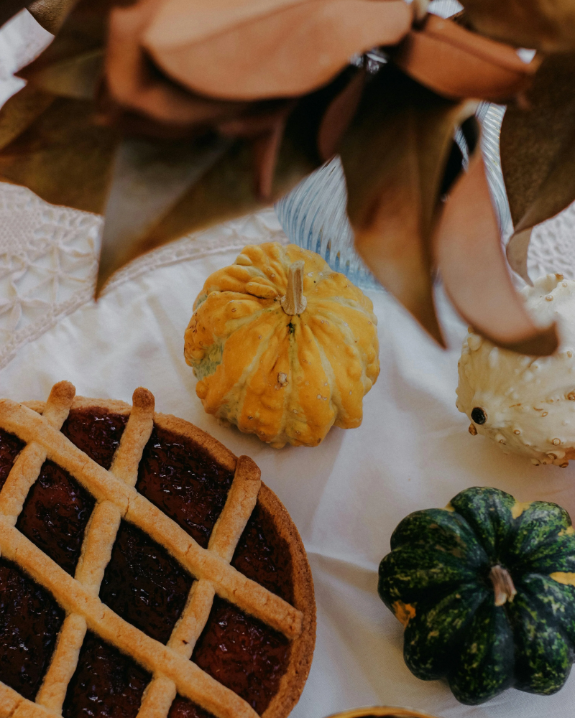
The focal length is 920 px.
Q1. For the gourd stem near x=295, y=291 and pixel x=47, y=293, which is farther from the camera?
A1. pixel x=47, y=293

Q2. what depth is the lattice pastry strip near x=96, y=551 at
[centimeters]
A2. 43.6 centimeters

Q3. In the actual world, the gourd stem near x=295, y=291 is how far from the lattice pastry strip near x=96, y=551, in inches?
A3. 6.2 inches

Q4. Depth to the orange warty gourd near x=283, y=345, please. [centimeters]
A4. 46.8 centimeters

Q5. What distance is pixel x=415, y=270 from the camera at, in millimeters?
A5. 281 millimeters

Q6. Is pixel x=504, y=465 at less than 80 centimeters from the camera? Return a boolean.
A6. true

